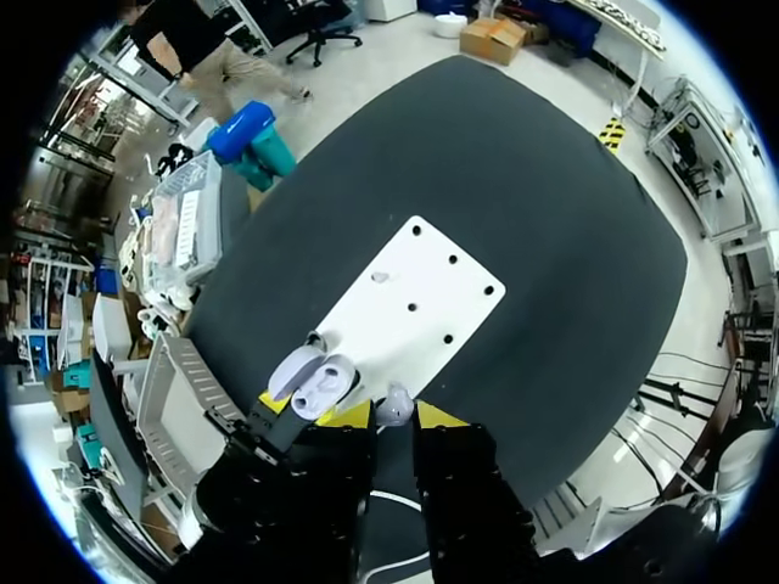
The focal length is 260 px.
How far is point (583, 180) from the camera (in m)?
0.30
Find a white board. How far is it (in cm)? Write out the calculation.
Location: (422, 297)
Edges: (351, 286), (444, 367)
Size in pixels = sqrt((444 - 351)^2 + (367 - 286)^2) = 123 px
Actual size ≈ 16.0 cm
Depth = focal length * actual size / size in pixels = 260 * 16.0 / 123 = 33.8 cm
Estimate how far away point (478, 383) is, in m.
0.32
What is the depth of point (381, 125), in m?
0.35
